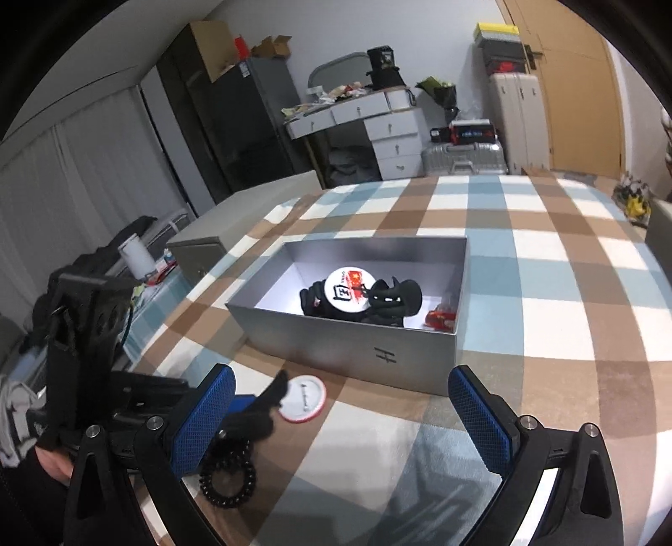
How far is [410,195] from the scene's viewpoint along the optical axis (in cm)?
43.7

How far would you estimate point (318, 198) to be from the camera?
0.564 meters

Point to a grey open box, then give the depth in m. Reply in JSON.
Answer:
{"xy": [344, 349], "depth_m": 0.163}

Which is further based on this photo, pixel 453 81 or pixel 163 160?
pixel 163 160

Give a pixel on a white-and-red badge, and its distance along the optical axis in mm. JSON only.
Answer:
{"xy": [346, 290], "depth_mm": 204}

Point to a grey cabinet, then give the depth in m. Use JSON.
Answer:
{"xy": [202, 252], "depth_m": 0.562}

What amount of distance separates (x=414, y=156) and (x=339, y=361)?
1670mm

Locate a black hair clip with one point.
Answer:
[261, 410]

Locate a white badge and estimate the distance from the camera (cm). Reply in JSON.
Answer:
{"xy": [303, 397], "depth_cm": 18.4}

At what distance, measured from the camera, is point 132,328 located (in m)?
0.662

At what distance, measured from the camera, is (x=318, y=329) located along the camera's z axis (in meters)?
0.160

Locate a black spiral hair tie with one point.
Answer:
(229, 479)

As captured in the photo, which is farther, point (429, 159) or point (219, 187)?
point (219, 187)

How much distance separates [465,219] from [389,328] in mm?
265

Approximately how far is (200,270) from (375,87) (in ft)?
5.150

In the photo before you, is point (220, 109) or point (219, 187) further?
point (219, 187)

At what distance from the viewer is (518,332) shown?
0.545 feet

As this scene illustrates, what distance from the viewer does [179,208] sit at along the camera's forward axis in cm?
283.7

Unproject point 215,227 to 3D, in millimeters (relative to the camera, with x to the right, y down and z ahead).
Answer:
(-297, -148, 538)

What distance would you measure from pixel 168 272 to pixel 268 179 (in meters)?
1.514

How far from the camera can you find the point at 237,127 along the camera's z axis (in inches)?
70.26

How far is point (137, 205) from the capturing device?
7.701 feet

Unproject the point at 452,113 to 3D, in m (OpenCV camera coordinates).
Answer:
(0.757, -1.238, 1.366)
